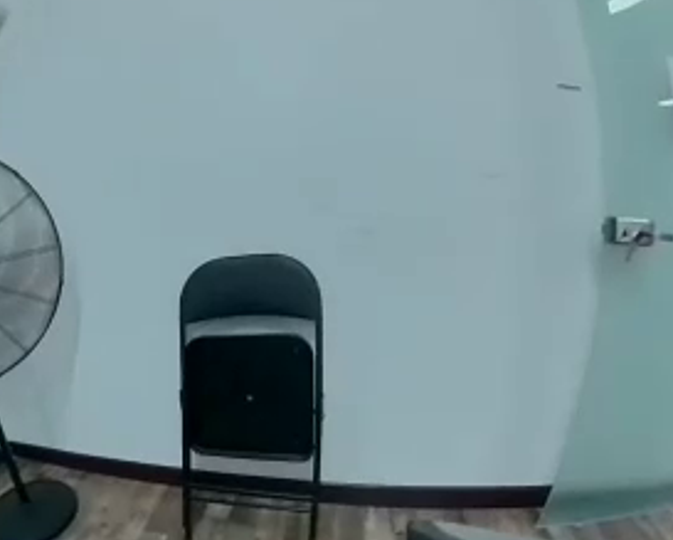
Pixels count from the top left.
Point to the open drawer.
Open drawer not found
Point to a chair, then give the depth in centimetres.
252,388, 110.0 cm
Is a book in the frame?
No
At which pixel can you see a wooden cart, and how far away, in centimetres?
Not visible
